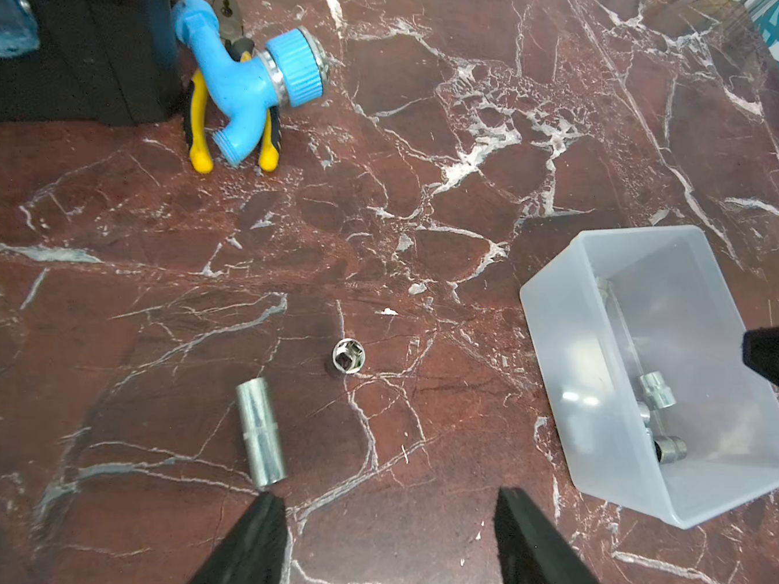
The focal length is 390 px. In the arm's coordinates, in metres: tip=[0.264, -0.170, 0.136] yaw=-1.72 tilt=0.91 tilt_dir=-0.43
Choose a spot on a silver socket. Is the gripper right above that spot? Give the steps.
Silver socket: pixel (254, 403)
Spot straight below the gripper: (310, 479)
Offset right in the picture ≈ -0.032 m
Offset up in the picture ≈ 0.034 m
Picture right, in the arm's axes = (cos(yaw), sin(yaw)) = (cos(-1.72), sin(-1.72)) = (-0.149, -0.989)
Picture up, in the arm's axes = (-sin(yaw), cos(yaw)) = (0.989, -0.149)
Move = offset right × picture right + offset up × picture up = -0.032 × (-0.149, -0.989) + 0.034 × (0.989, -0.149) = (0.038, 0.027) m
Target = tip + move = (0.264, -0.170) + (0.038, 0.027) = (0.302, -0.143) m
Distance to move = √(0.038² + 0.027²) = 0.047 m
Lined up (within 0.02 m)? 0.047 ≥ 0.02, so no
